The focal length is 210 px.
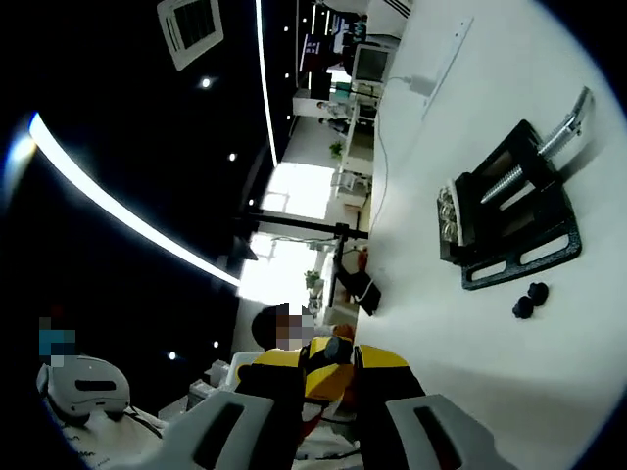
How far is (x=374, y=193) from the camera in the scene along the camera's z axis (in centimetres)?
78.3

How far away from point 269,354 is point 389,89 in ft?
3.513

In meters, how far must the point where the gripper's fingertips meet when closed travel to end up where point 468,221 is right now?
0.162

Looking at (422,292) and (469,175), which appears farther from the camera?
(422,292)

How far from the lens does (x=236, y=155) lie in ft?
10.950

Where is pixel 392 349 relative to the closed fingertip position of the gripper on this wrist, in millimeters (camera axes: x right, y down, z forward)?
(128, 133, 226)

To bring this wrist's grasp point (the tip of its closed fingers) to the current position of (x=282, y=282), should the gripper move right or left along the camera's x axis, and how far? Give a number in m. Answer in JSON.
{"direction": "left", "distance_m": 0.844}

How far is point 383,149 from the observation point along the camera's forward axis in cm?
72.4

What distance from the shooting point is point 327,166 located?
187.97 inches

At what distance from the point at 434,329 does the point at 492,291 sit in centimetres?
11.2

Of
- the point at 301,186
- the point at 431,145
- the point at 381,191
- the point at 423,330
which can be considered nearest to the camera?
the point at 423,330

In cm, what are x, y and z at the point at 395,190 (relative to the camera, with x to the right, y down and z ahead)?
(19.8, -15.9, 53.8)

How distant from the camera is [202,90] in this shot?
196.8 centimetres

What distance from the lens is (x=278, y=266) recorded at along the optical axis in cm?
418.1

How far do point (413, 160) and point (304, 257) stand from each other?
387.4 cm

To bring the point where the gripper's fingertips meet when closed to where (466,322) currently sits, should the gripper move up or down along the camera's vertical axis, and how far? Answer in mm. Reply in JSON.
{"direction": "down", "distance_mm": 22}

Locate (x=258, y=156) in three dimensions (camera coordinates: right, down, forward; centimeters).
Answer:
(-139.5, -194.7, 395.7)

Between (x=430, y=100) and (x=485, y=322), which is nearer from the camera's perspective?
(x=485, y=322)

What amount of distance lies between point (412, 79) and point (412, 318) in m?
0.466

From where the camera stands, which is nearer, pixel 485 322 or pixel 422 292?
pixel 485 322

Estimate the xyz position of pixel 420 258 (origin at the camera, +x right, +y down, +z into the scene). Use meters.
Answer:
(0.169, 0.018, 0.335)

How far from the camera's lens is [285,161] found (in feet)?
15.660

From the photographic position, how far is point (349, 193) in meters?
4.524

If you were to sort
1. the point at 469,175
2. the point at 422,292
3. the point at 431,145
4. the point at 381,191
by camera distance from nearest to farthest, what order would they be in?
the point at 469,175, the point at 422,292, the point at 431,145, the point at 381,191

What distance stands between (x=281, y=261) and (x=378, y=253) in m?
3.750

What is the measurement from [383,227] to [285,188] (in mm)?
4451

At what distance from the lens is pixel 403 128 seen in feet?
1.668
